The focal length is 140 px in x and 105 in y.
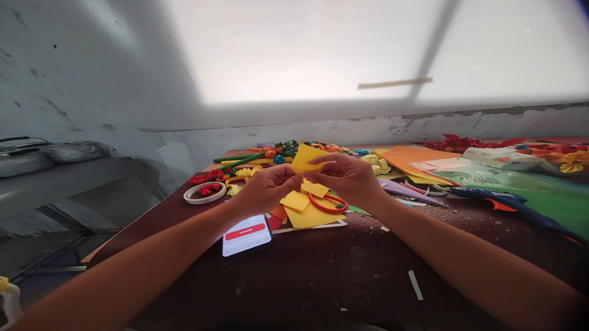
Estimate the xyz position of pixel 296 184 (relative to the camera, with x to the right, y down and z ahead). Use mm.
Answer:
(0, 41, 227)

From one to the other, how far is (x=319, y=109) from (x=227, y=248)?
27.53 inches

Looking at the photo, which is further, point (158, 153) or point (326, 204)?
point (158, 153)

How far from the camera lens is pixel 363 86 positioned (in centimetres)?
59.0

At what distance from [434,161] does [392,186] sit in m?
0.248

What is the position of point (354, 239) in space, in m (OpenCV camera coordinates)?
(0.090, 0.155, 0.225)

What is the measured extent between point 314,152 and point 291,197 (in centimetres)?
14.7

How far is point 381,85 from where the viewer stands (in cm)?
58.6

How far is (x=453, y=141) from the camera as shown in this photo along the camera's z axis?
1.920 feet

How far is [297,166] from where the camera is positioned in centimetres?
22.5

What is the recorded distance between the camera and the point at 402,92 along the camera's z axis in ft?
1.982

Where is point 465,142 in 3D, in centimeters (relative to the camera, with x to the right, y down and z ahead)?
(66.1, -11.6, 56.6)

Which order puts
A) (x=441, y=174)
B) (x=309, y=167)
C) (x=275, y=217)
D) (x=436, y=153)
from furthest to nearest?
(x=436, y=153) → (x=441, y=174) → (x=275, y=217) → (x=309, y=167)

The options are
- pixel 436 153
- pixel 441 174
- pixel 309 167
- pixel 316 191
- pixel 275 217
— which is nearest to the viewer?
pixel 309 167

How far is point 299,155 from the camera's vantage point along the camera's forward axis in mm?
221

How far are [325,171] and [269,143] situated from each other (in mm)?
538

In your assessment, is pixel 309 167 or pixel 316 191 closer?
pixel 309 167

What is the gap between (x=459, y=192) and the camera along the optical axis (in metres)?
0.296

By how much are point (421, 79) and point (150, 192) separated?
1.470m

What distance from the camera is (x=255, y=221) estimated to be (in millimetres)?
257

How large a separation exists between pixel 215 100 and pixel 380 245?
801mm

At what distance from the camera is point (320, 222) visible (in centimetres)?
25.1
